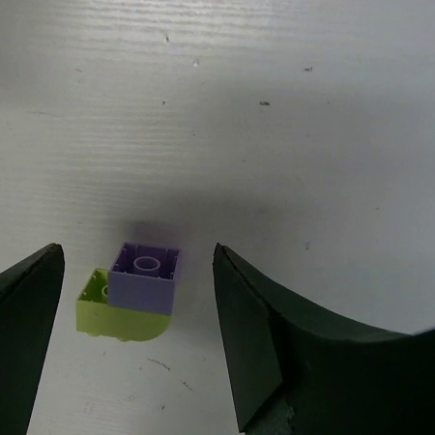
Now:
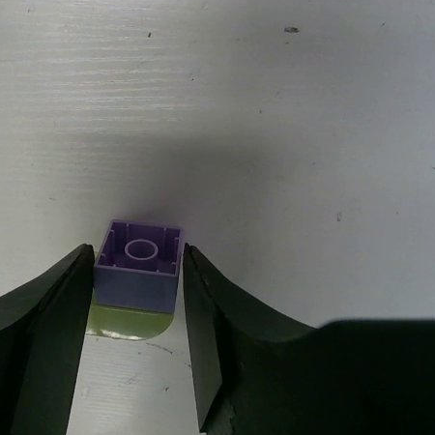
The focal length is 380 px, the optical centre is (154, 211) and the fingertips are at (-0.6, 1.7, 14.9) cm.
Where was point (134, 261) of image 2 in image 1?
[141, 271]
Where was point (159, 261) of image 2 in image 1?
[161, 274]
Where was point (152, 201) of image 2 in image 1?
[157, 228]
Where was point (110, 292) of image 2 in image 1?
[120, 294]
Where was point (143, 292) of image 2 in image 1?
[148, 295]
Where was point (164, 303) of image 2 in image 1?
[164, 306]
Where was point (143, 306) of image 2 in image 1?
[146, 308]
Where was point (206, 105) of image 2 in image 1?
[202, 154]
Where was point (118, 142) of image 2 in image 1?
[134, 179]
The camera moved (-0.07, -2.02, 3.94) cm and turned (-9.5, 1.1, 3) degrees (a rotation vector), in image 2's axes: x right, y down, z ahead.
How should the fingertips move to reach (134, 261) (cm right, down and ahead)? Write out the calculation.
Match in image 1: (141, 271)
Lens distortion: small
Corrected for the turn = (141, 271) rotated by (9.5, -1.1, -3) degrees = (135, 208)
Disparity in y = 208 - 261 = -53 px
Pixels from centre = 208 - 211 = -3 px
Depth = (focal length * move down - pixels from centre * move ahead) / disparity = (380 * (-2.02) - (-3) * 3.94) / (-53) = (-767.6 - (-11.82)) / (-53) = -755.78 / (-53) = 14.3 cm
Right of the camera = (x - centre x) * depth / focal length = (134 - 154) * 14.3 / 380 = -0.8 cm
Down from the camera = (y - centre y) * depth / focal length = (261 - 211) * 14.3 / 380 = 1.9 cm
Offset = (right, down, depth) - fingertips = (-0.8, 1.9, 14.3) - (-0.6, 1.7, 14.9) = (-0.2, 0.2, -0.6) cm
Between the fingers? yes
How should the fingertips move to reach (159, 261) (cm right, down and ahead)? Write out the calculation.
Match in image 1: (161, 274)
Lens distortion: small
Corrected for the turn = (161, 274) rotated by (9.5, -1.1, -3) degrees = (155, 210)
Disparity in y = 210 - 261 = -51 px
Pixels from centre = 210 - 211 = -1 px
Depth = (focal length * move down - pixels from centre * move ahead) / disparity = (380 * (-2.02) - (-1) * 3.94) / (-51) = (-767.6 - (-3.94)) / (-51) = -763.66 / (-51) = 15.0 cm
Right of the camera = (x - centre x) * depth / focal length = (159 - 154) * 15.0 / 380 = 0.2 cm
Down from the camera = (y - centre y) * depth / focal length = (261 - 211) * 15.0 / 380 = 2.0 cm
Offset = (right, down, depth) - fingertips = (0.2, 2.0, 15.0) - (-0.6, 1.7, 14.9) = (0.8, 0.3, 0.1) cm
Between the fingers? yes
